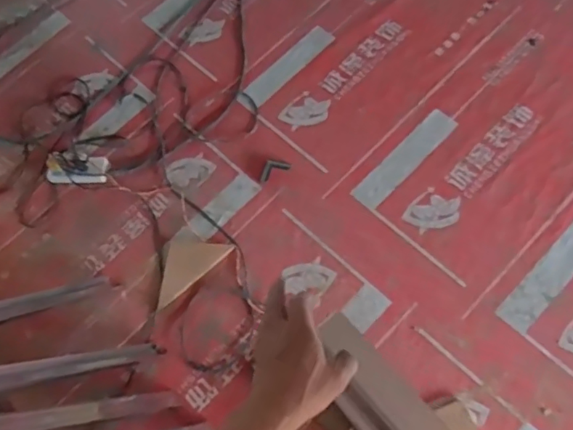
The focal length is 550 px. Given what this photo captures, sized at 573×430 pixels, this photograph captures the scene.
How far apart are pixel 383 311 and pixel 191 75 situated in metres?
1.040

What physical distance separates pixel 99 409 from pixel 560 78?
1651mm

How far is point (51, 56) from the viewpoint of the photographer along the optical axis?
199.4 cm

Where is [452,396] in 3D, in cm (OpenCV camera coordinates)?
(42.6, 46.9, 143.3)

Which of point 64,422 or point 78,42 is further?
point 78,42

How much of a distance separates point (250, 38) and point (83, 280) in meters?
0.993

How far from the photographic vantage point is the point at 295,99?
1.830m

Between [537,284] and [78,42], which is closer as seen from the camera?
[537,284]

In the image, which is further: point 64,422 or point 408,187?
point 408,187

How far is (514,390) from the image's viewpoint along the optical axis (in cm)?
146.7

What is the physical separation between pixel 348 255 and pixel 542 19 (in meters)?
1.054

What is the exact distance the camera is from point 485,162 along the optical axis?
1.701 m

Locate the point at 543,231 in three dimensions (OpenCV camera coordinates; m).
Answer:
(0.740, 0.047, 1.606)

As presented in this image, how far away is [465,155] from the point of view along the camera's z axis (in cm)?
170.6

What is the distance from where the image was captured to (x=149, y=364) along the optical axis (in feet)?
5.070

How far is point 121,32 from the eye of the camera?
6.543ft

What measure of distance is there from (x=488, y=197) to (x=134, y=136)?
114.9cm

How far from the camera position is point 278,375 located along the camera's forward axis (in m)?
0.536

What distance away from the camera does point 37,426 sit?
113.4 centimetres

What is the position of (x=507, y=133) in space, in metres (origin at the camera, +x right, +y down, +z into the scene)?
(0.682, -0.252, 1.722)

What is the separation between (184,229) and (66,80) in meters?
0.762

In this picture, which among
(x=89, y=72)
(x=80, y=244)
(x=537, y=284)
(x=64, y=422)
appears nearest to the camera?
(x=64, y=422)

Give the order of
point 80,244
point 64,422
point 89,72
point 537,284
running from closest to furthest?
1. point 64,422
2. point 537,284
3. point 80,244
4. point 89,72
